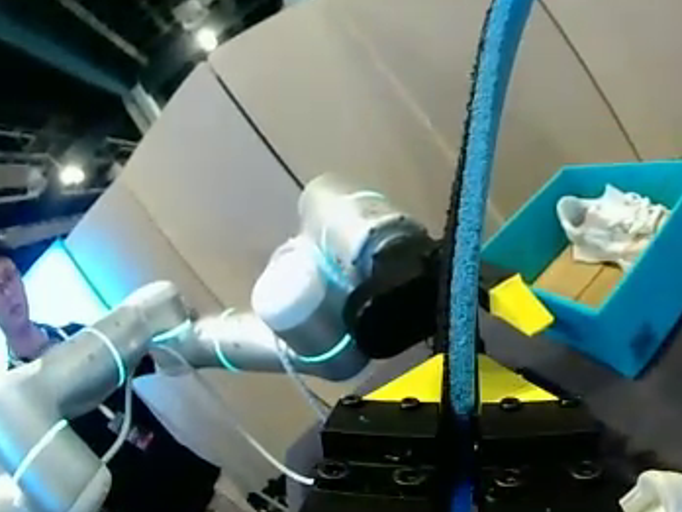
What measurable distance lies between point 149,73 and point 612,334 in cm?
686.2

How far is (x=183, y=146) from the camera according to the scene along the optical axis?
1.732 m

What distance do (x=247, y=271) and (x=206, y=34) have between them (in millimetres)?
5107

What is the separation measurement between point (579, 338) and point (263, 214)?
4.829 ft

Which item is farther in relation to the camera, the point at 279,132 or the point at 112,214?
the point at 112,214

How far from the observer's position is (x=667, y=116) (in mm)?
1553

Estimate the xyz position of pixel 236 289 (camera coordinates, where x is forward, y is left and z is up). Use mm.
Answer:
(2006, 526, -170)

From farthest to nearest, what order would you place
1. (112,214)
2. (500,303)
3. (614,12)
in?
1. (112,214)
2. (614,12)
3. (500,303)

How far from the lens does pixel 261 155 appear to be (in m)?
1.663

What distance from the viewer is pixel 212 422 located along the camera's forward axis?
6.817ft

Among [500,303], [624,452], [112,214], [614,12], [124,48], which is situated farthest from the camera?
[124,48]

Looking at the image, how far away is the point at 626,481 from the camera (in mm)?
335

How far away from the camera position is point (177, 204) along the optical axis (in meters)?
1.875

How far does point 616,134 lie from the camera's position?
5.528 feet

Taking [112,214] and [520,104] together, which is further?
[112,214]

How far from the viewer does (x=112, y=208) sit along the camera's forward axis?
192.5cm

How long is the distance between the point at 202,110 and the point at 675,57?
7.571 ft

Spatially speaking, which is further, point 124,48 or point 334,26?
point 124,48

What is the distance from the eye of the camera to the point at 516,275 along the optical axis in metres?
0.250

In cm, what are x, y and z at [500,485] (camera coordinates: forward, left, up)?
(6.7, -2.7, -4.5)

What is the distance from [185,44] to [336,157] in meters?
5.261

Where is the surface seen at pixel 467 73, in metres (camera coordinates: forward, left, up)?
(1.711, -0.556, 0.845)

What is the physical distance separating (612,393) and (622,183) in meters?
0.378
